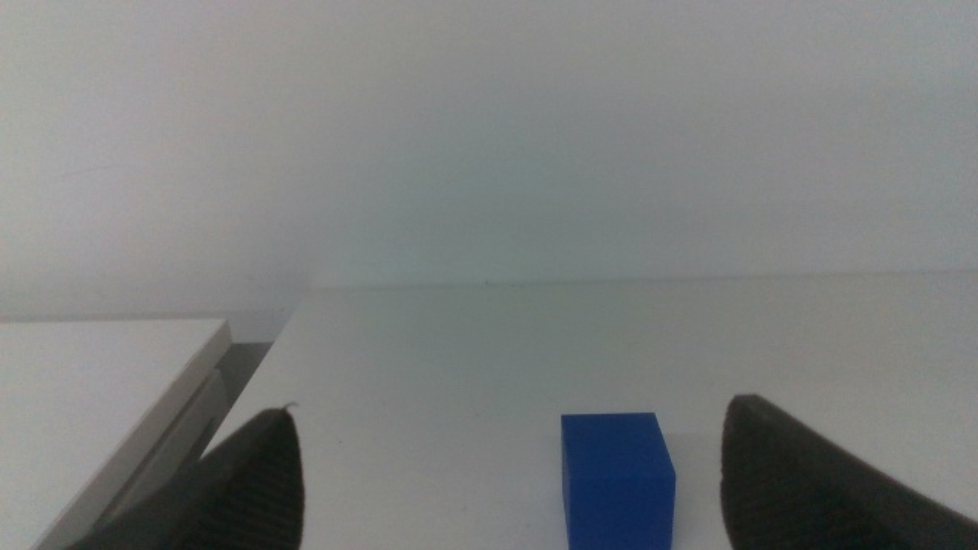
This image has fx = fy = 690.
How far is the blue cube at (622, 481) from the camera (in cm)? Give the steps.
Physical size ≈ 5.0 cm
Edges: (562, 483), (674, 480)
Apparent size = √((674 - 562)² + (483 - 480)²) = 112 px
Depth = focal length · physical size / apparent size = 690 · 5.0 / 112 = 30.8 cm
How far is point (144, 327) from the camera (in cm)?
60.6
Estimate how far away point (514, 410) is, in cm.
46.4
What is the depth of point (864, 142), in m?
0.580
